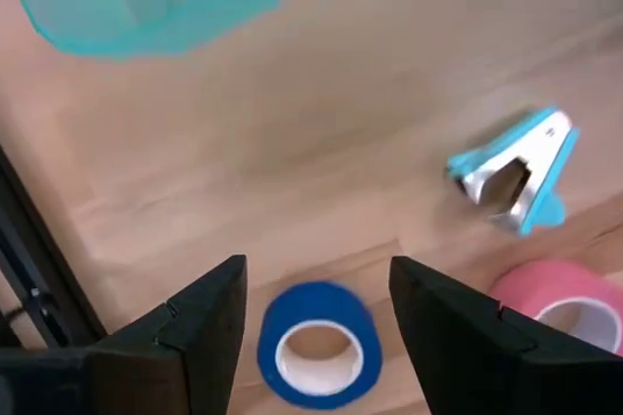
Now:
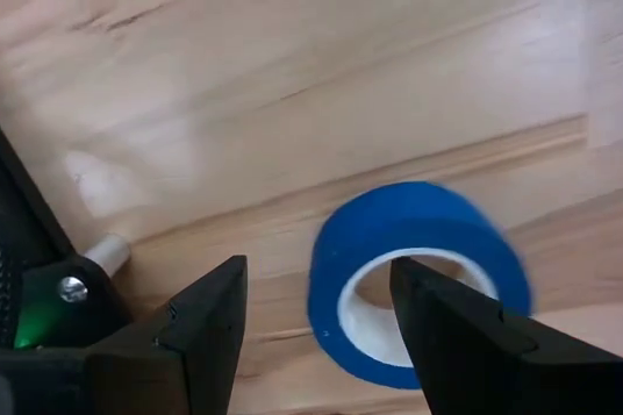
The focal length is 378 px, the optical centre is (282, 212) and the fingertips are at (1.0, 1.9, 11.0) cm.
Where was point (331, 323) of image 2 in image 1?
[272, 369]
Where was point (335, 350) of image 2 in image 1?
[274, 388]
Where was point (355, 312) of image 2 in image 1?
[288, 361]
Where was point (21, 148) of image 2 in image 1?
[79, 277]
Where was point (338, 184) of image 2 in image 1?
[273, 285]
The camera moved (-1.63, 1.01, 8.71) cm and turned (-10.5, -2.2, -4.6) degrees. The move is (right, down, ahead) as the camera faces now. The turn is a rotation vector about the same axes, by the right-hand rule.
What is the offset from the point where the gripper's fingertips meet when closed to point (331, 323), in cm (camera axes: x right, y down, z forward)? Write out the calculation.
Match in image 1: (272, 369)
Lens distortion: small
Without the rotation = (272, 369) rotated by (10.5, 2.2, 4.6) degrees = (278, 292)
Shift in x = 278 − 331 = -53 px
Pixels from centre = 278 − 282 = -4 px
Depth = (focal length × move right − pixels from centre × move ahead) ÷ shift = (378 × (-1.63) − (-4) × 8.71) ÷ (-53) = (-616.14 − (-34.84)) ÷ (-53) = -581.3 ÷ (-53) = 11.0 cm
Right of the camera = (x − centre x) × depth ÷ focal length = (331 − 282) × 11.0 ÷ 378 = 1.4 cm
Down from the camera = (y − centre y) × depth ÷ focal length = (323 − 212) × 11.0 ÷ 378 = 3.2 cm
Offset = (right, down, depth) − fingertips = (1.4, 3.2, 11.0) − (1.0, 1.9, 11.0) = (0.4, 1.3, 0.0) cm
Is that point where the fingertips would close? maybe
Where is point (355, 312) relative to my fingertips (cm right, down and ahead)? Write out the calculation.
Match in image 1: (288, 361)
Lens distortion: small
Without the rotation = (288, 361) rotated by (10.5, 2.2, 4.6) degrees = (293, 286)
Shift in x = 293 − 355 = -62 px
Pixels from centre = 293 − 282 = 11 px
Depth = (focal length × move right − pixels from centre × move ahead) ÷ shift = (378 × (-1.63) − 11 × 8.71) ÷ (-62) = (-616.14 − 95.81) ÷ (-62) = -711.95 ÷ (-62) = 11.5 cm
Right of the camera = (x − centre x) × depth ÷ focal length = (355 − 282) × 11.5 ÷ 378 = 2.2 cm
Down from the camera = (y − centre y) × depth ÷ focal length = (312 − 212) × 11.5 ÷ 378 = 3.0 cm
Offset = (right, down, depth) − fingertips = (2.2, 3.0, 11.5) − (1.0, 1.9, 11.0) = (1.2, 1.1, 0.5) cm
Is that point where the fingertips would close? maybe
